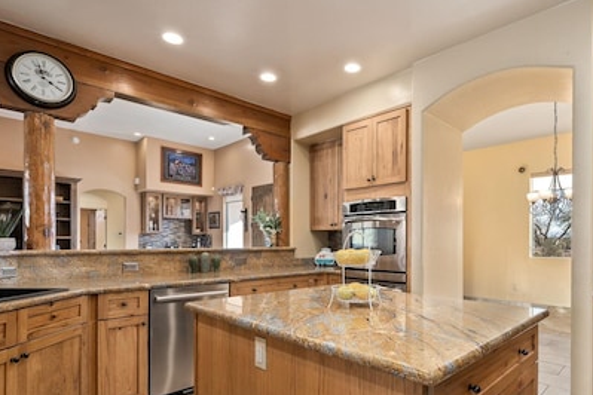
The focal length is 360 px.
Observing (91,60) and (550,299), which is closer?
(91,60)

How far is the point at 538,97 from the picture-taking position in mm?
2940

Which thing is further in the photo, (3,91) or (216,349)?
(3,91)

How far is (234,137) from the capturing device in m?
7.46

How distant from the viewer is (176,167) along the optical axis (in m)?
7.94

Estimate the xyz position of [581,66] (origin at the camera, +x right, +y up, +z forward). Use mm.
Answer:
(1868, 852, 2175)

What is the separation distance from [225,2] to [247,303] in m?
2.05

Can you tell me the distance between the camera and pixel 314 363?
1105 mm

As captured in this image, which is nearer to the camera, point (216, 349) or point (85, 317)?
point (216, 349)

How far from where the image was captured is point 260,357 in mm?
1324

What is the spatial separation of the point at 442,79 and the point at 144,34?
7.84 ft

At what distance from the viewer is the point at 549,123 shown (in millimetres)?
4763

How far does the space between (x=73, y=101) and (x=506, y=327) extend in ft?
11.5

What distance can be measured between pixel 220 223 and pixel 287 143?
4.00 metres

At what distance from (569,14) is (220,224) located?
23.2 feet

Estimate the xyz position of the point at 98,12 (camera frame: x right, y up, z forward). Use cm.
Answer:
(-133, 125, 283)

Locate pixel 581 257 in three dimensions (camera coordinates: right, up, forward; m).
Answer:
(1.84, -0.39, 2.03)

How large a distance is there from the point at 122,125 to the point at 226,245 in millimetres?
2945

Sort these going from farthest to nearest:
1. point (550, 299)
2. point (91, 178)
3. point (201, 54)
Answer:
point (91, 178), point (550, 299), point (201, 54)

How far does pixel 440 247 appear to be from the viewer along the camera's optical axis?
3194 millimetres

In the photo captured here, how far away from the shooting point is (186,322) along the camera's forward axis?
2884 millimetres

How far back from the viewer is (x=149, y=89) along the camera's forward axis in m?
3.67

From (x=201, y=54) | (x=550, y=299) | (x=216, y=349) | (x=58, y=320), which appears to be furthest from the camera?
(x=550, y=299)
